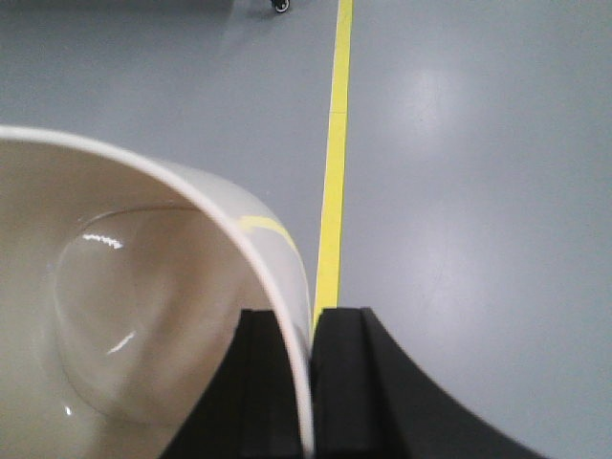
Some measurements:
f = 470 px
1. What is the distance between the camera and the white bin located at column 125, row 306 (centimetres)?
19.7 centimeters
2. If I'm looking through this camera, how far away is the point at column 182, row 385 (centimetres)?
19.4 centimeters
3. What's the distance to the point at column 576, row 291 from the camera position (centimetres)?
113.2 centimeters
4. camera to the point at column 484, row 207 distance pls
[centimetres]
127.3 centimeters
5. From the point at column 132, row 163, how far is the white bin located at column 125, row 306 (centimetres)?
9.9 centimeters
